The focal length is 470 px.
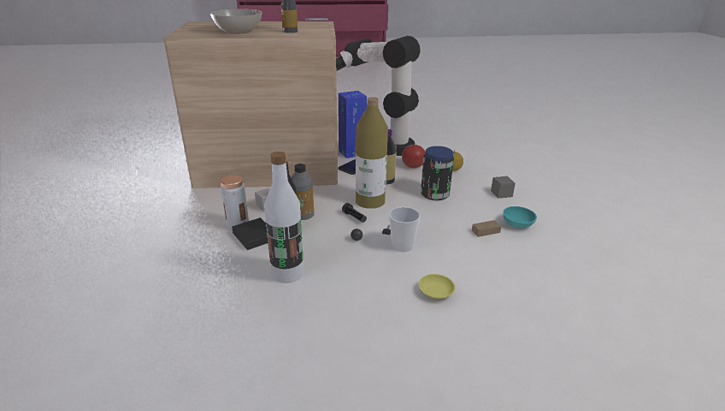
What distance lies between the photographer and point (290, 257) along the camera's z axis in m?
1.045

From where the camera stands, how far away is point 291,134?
1405mm

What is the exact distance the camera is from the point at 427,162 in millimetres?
1370

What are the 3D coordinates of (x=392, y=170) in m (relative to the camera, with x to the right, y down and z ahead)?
(0.096, -0.109, 1.493)

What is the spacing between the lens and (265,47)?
127.7cm

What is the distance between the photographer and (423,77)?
263.6cm

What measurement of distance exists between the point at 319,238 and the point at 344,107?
21.82 inches

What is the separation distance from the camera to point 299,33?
1.328 meters

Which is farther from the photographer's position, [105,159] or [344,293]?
[105,159]

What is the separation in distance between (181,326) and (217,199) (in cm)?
52.5

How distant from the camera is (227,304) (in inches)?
39.93

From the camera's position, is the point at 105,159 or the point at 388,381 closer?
the point at 388,381

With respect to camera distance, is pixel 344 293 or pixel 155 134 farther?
pixel 155 134

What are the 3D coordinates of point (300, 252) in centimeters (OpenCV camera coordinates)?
(-13.9, 10.4, 106.3)

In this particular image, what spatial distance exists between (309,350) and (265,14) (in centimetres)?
230.9

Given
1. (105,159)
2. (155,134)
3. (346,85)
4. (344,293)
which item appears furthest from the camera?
(346,85)

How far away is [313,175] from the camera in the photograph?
4.845ft

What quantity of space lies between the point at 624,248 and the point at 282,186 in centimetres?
88.1

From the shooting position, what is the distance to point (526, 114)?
2.116m

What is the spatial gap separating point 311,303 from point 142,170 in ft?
2.922

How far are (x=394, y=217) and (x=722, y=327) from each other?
2.394 feet

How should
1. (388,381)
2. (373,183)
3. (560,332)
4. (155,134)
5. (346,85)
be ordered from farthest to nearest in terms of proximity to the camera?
(346,85)
(155,134)
(373,183)
(560,332)
(388,381)

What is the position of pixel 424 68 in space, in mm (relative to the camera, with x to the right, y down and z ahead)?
(366, -806, 2803)
